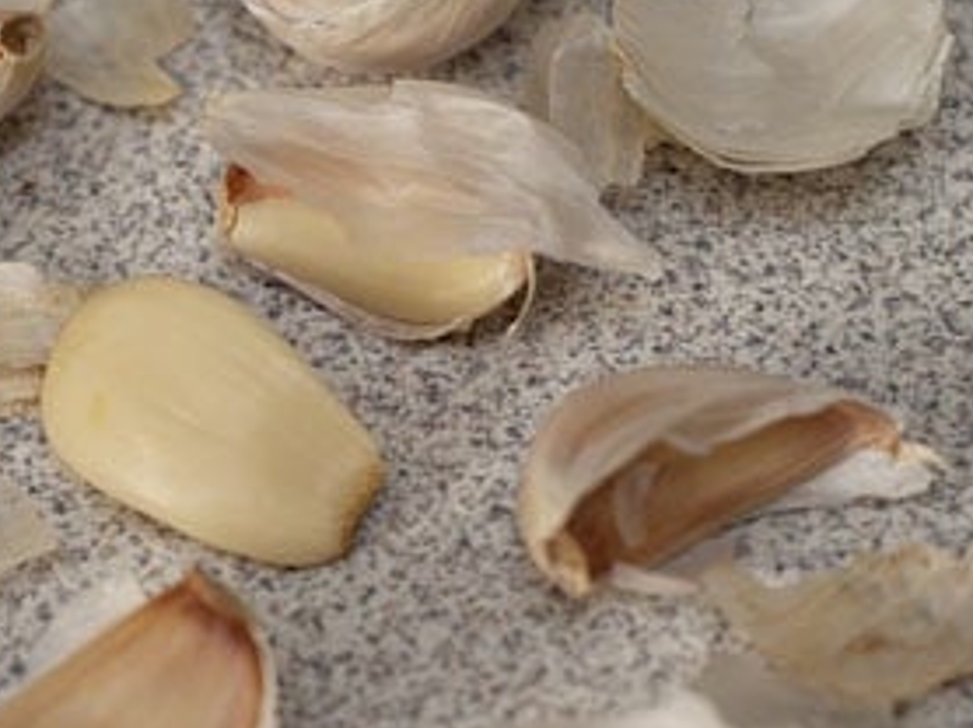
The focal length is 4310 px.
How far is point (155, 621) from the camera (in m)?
0.291
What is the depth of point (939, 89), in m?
0.327
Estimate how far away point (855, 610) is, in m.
0.294
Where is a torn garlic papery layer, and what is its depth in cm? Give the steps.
Location: (428, 173)
Edge pixels: (208, 113), (656, 253)
Span in pixels = √((656 - 208)² + (253 - 113)²) = 469 px
Real span ≈ 3.4 cm
Distance = focal length · real span / span in pixels = 4310 · 3.4 / 469 = 31.2 cm
